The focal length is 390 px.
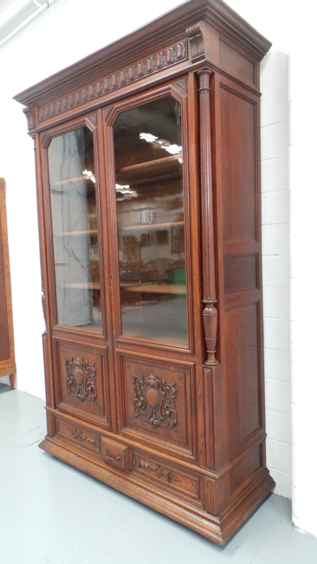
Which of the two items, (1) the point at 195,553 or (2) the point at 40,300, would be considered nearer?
(1) the point at 195,553

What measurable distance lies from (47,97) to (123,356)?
153 centimetres

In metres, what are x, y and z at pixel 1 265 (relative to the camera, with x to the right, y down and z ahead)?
(-1.44, -0.15, 3.58)

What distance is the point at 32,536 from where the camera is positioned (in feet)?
5.83

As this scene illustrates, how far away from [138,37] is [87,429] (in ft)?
6.58

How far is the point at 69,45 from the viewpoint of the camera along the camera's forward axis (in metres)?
2.93

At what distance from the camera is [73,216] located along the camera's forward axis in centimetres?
235

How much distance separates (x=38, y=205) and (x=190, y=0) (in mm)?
1425

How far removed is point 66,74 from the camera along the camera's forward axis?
2043 mm

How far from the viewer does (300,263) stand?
1695mm

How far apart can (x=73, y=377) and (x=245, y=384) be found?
1.05 m

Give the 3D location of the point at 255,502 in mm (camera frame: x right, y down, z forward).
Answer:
(462, 1053, 1873)

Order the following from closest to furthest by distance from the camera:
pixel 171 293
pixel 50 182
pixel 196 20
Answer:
1. pixel 196 20
2. pixel 171 293
3. pixel 50 182

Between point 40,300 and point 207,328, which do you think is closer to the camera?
point 207,328

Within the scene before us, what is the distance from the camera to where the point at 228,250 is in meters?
1.70

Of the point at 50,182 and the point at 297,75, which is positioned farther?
the point at 50,182

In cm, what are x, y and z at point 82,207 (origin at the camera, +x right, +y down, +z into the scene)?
(-44, -43, 228)

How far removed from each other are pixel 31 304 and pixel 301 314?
2.50 metres

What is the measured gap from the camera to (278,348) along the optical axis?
1.98 metres

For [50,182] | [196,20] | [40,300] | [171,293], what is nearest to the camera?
[196,20]

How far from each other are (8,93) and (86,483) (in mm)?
3212

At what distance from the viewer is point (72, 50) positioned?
292 cm

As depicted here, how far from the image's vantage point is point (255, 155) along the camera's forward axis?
1.91 metres
